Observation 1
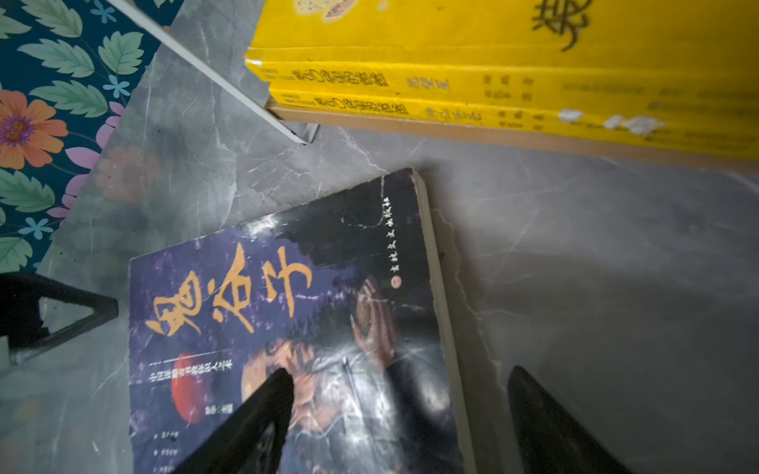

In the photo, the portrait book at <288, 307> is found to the left of the gripper.
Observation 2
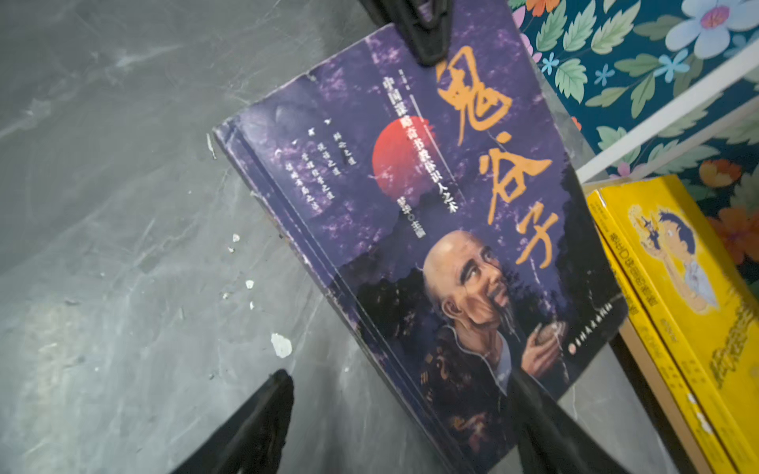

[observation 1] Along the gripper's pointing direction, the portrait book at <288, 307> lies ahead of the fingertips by 5 cm.
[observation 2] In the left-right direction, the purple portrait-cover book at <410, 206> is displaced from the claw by 1 cm right.
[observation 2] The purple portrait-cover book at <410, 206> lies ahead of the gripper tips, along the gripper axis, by 6 cm.
